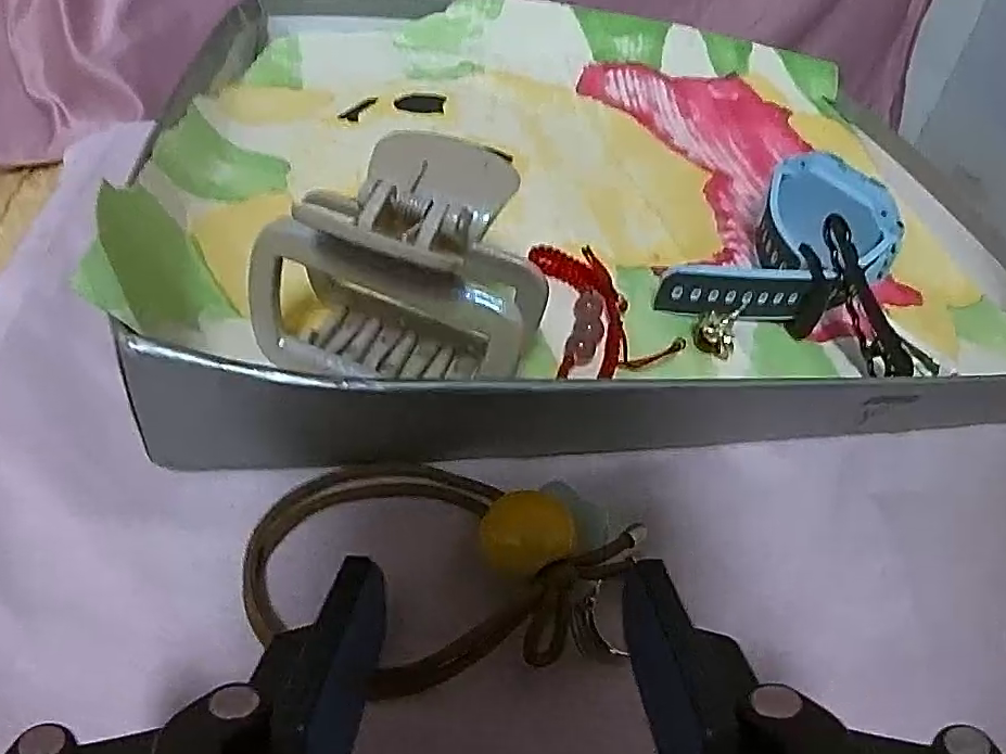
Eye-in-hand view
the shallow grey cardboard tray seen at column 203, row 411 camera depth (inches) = 5
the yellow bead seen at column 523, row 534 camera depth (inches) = 5
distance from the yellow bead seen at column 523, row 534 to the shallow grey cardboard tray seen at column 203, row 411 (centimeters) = 6
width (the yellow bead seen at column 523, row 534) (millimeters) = 17
